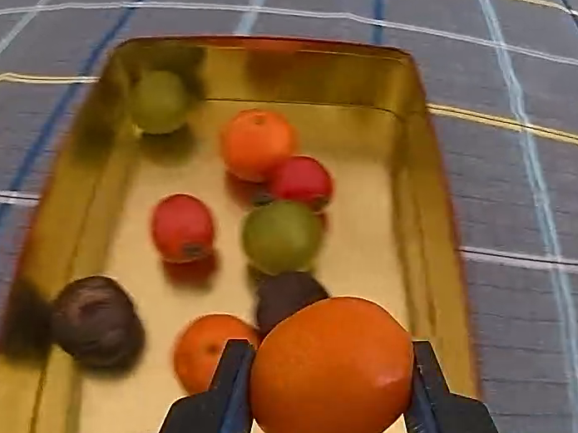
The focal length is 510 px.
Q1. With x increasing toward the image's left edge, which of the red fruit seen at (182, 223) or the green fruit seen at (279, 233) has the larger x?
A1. The red fruit

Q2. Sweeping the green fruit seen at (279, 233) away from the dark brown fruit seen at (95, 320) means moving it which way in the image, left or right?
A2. Right

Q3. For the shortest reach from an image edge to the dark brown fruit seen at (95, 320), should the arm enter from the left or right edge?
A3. Left

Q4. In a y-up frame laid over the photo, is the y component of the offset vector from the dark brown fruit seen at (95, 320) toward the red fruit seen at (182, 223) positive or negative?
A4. Positive

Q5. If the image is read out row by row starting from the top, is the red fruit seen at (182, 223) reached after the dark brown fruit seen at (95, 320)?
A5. No

